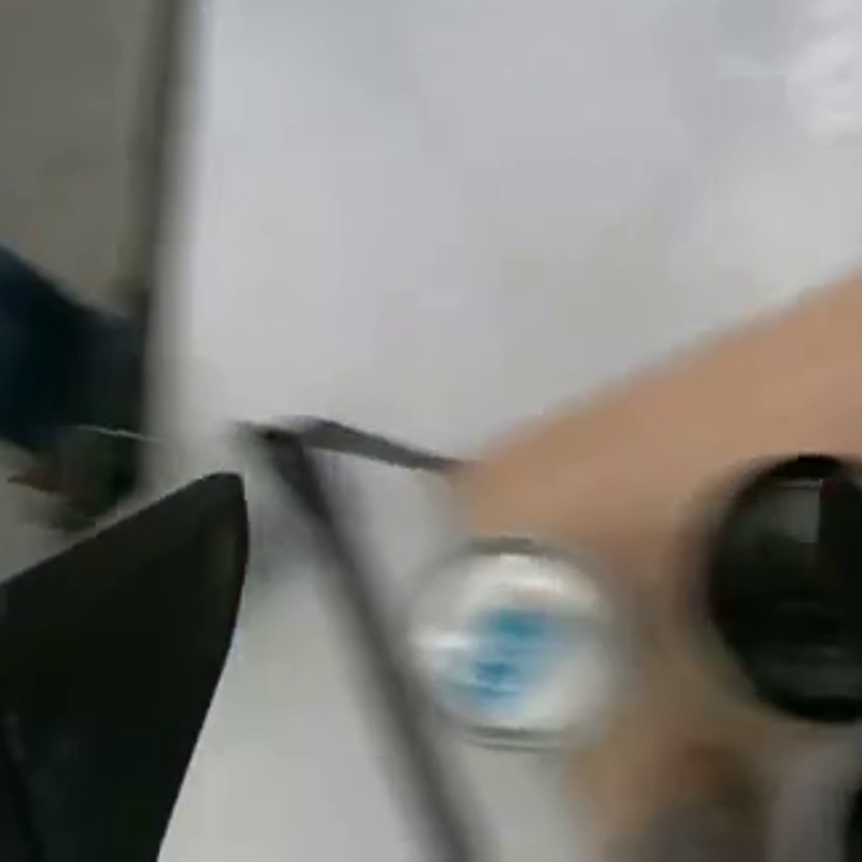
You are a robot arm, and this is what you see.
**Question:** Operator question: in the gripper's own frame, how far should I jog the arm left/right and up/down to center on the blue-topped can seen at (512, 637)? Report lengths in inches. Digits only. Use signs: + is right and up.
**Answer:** [0.2, -3.0]

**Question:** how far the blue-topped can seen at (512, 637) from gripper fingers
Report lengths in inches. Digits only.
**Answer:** 4.4

